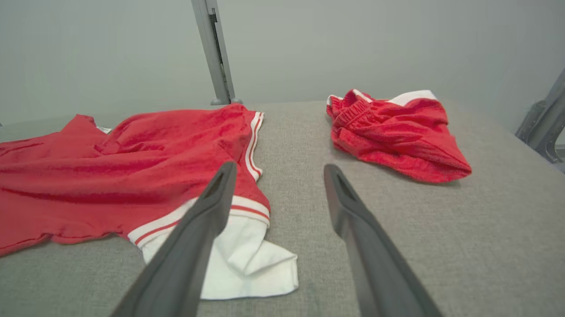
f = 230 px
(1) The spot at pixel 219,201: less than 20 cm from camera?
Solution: yes
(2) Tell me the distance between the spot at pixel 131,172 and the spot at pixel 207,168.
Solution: 11.1 cm
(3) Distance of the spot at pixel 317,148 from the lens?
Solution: 29.2 cm
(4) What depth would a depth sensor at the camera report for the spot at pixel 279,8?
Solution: 58.0 cm
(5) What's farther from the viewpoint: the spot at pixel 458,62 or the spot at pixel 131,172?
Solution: the spot at pixel 458,62
